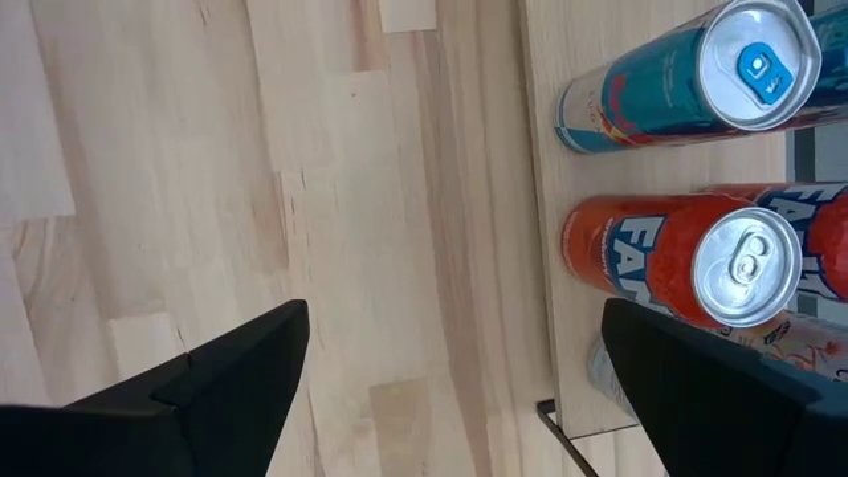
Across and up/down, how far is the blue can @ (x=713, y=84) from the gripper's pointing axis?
Right 10.4 cm, up 5.5 cm
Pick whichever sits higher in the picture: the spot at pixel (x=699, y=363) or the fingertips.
The fingertips
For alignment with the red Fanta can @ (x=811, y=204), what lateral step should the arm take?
Right 19.4 cm
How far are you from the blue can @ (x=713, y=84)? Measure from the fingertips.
14.4 cm
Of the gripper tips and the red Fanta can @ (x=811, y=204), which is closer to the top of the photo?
The red Fanta can @ (x=811, y=204)
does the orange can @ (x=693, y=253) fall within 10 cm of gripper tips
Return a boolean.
False
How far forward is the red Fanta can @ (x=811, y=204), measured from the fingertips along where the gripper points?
12.0 cm
